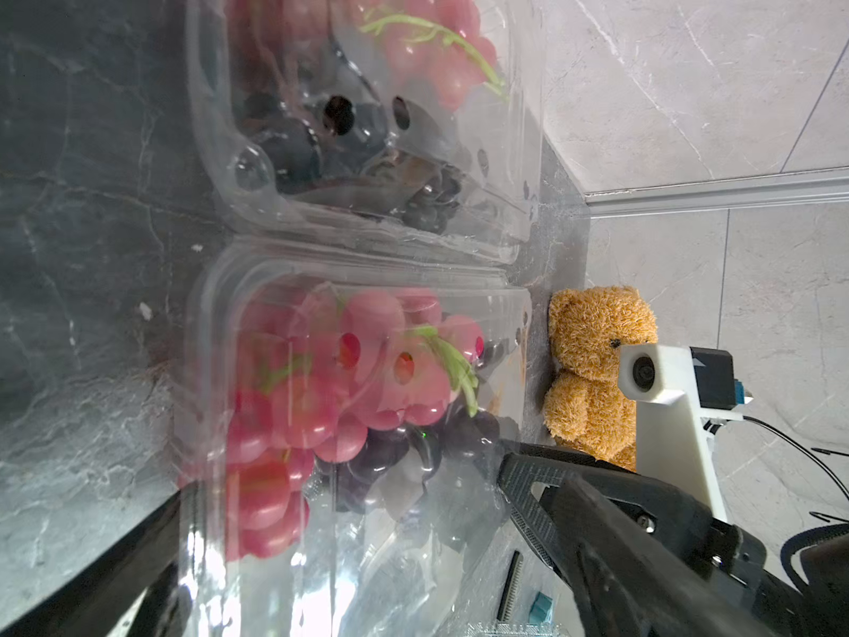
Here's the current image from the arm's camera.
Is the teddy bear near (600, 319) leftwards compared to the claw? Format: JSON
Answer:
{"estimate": false}
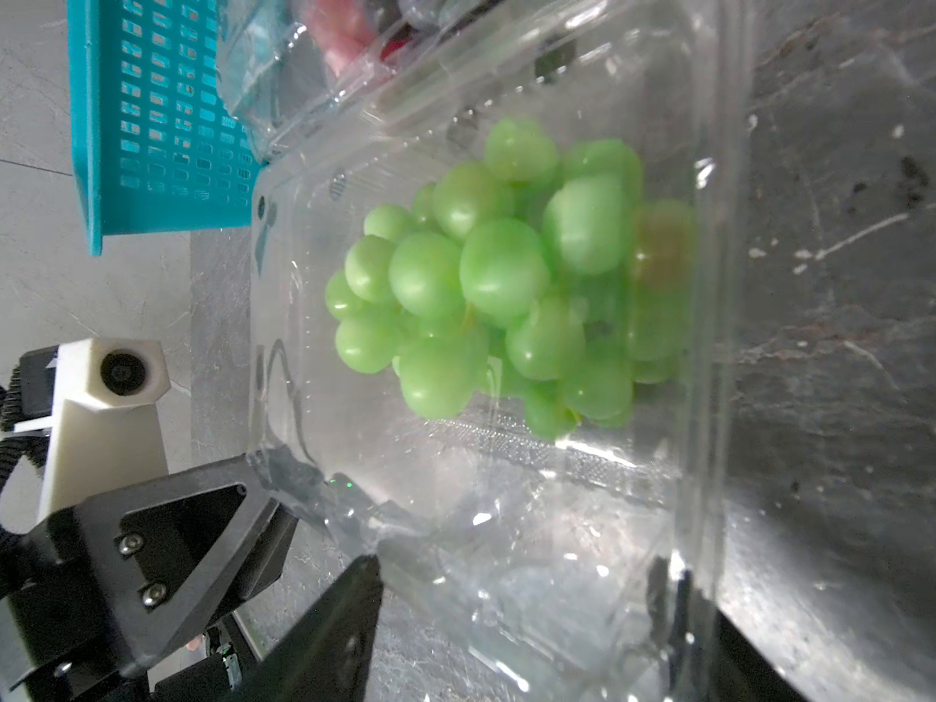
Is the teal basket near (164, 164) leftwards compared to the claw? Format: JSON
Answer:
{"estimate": true}
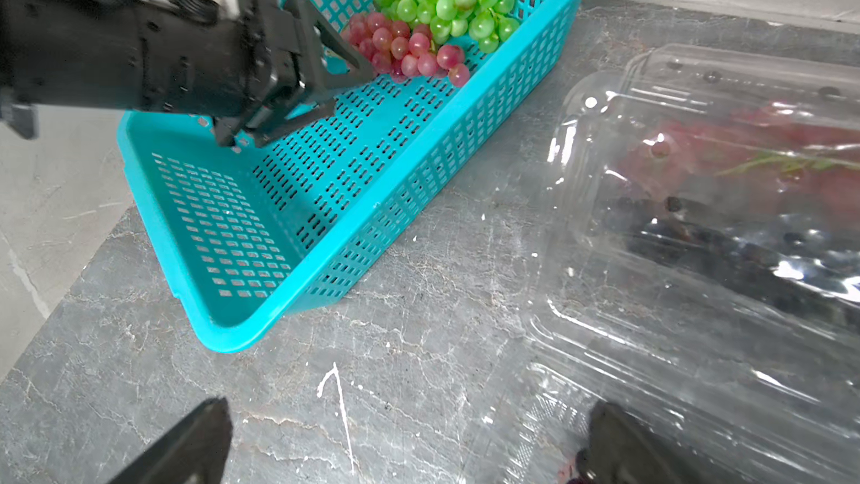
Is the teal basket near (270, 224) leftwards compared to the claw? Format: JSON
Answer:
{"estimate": true}
